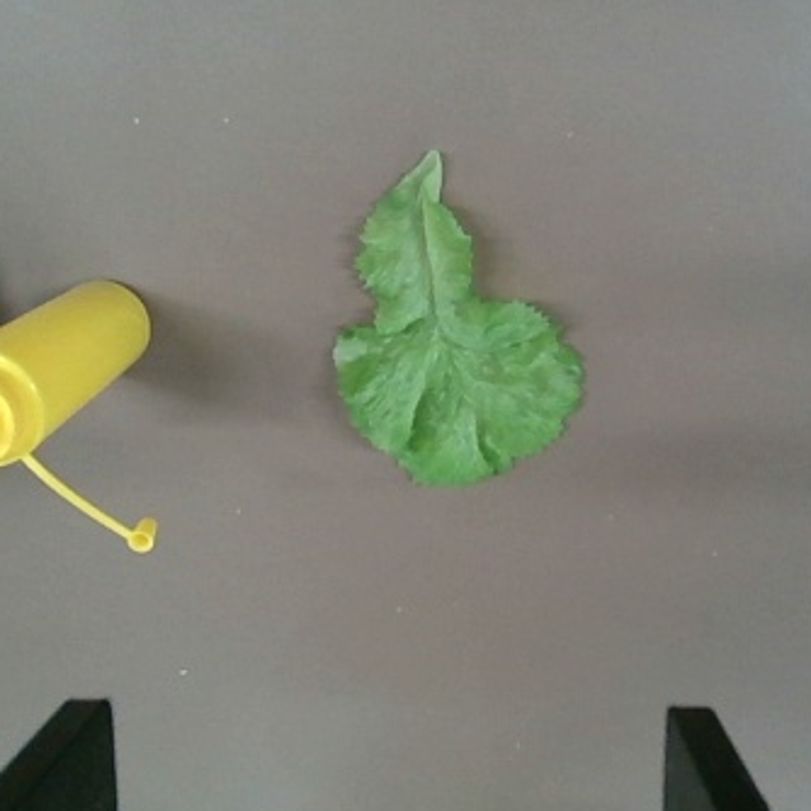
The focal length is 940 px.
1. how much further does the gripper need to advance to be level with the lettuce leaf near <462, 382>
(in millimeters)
326 millimeters.
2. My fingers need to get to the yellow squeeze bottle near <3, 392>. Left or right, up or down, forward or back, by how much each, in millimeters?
155 millimeters to the left, then 36 millimeters up, then 185 millimeters forward.
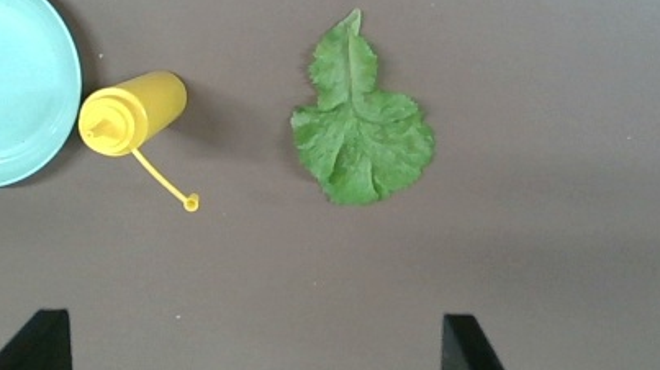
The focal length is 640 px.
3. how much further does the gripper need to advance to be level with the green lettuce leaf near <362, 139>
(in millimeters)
397 millimeters.
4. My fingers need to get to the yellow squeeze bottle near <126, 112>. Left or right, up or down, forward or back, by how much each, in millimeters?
104 millimeters to the left, then 20 millimeters up, then 262 millimeters forward.
